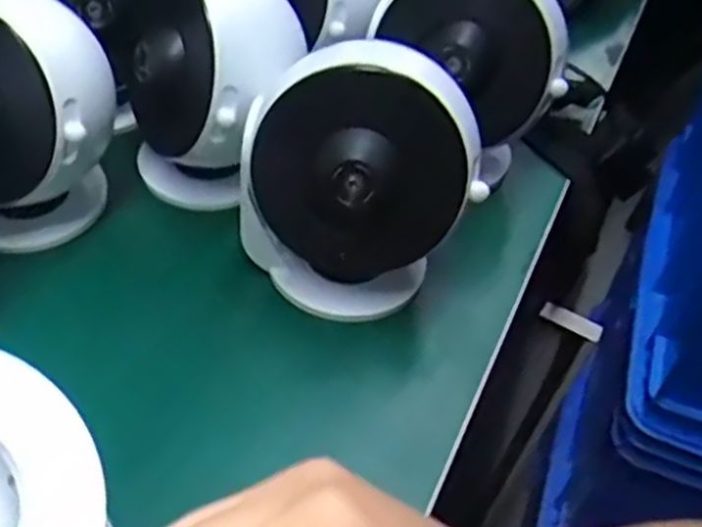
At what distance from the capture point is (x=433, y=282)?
1.412ft

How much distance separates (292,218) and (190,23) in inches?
4.33

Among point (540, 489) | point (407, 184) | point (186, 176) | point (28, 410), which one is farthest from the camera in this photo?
point (540, 489)

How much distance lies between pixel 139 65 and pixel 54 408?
23.7 centimetres

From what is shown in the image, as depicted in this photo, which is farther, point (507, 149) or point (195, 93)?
point (507, 149)

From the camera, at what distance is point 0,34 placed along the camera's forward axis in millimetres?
323

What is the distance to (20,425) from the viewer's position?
188mm

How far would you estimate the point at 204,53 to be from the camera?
1.161 ft

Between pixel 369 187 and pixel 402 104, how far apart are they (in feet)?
0.12

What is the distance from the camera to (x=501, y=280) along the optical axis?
424 mm

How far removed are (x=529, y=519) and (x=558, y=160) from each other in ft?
1.56

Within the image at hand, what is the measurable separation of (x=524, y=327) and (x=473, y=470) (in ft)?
0.64

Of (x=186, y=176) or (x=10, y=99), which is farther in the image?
(x=186, y=176)

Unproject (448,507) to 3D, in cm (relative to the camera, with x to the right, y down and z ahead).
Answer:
(10.0, 25.0, 76.3)

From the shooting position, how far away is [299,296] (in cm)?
38.9

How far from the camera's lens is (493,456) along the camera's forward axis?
2.396 feet

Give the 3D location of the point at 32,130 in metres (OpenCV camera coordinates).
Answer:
(-0.150, -0.063, 0.340)

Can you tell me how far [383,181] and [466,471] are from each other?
1.637ft

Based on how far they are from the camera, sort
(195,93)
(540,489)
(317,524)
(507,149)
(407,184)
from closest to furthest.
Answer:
(317,524) → (407,184) → (195,93) → (507,149) → (540,489)

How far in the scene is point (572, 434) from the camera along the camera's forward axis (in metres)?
0.76

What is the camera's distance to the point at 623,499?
0.68m

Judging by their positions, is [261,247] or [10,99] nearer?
[10,99]

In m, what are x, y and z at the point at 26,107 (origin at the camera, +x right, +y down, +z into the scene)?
(-0.151, -0.073, 0.335)
